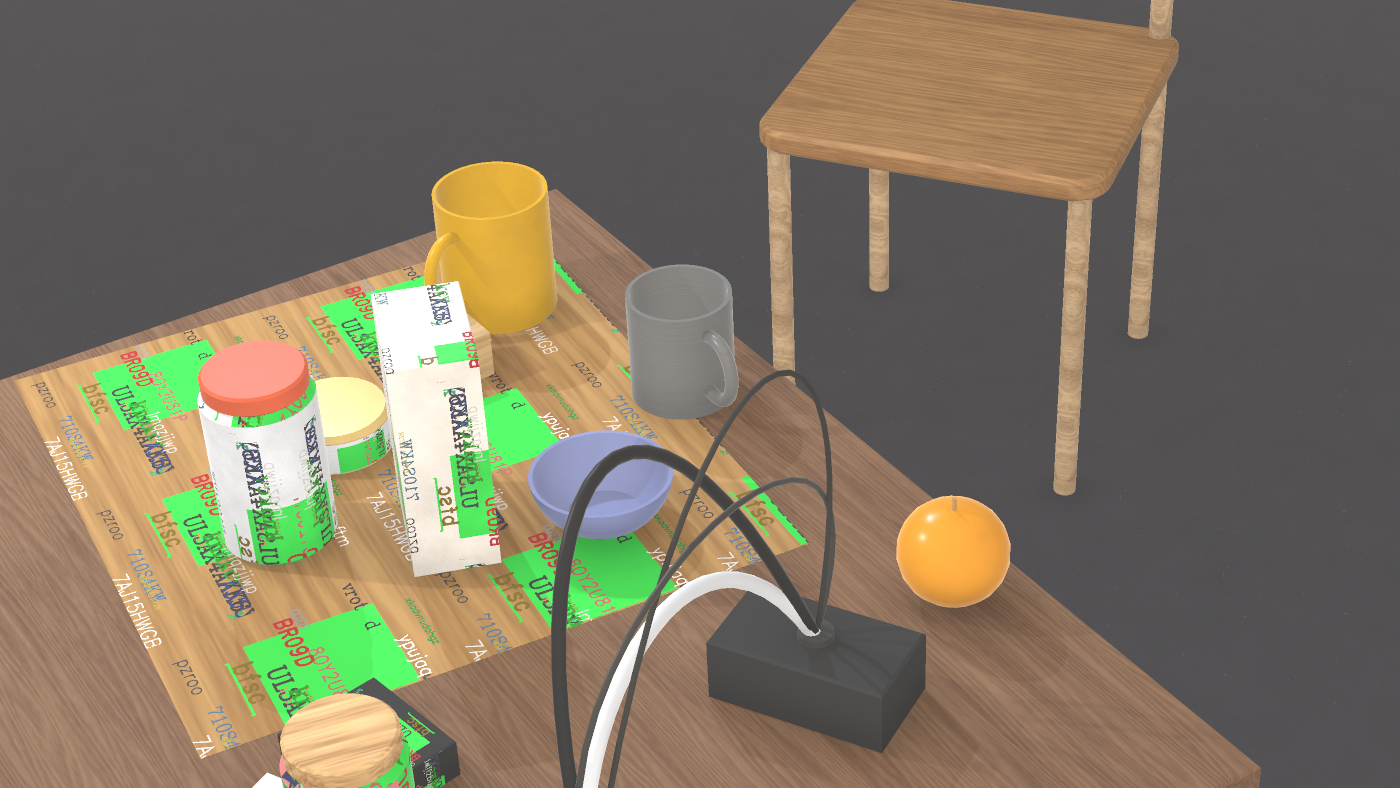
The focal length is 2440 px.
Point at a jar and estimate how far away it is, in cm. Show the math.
Position in the image: (267, 452)
Opposite edges: (248, 342), (285, 564)
Span in pixels = √((285 - 248)² + (564 - 342)²) = 225 px
Real span ≈ 15.6 cm
Depth = focal length · real span / span in pixels = 2440 · 15.6 / 225 = 169.2 cm
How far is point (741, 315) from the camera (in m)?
3.471
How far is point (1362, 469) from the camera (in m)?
3.114
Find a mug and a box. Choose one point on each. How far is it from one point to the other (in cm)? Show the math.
Mug: at (495, 248), depth ≈ 187.7 cm
Box: at (437, 427), depth ≈ 161.0 cm
Offset across the image ≈ 13.5 cm
Depth offset = 187.7 - 161.0 = 26.7 cm
Distance = √(offset across the image² + depth offset²) = √(13.5² + 26.7²) = 29.9 cm
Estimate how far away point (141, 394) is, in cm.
187.3
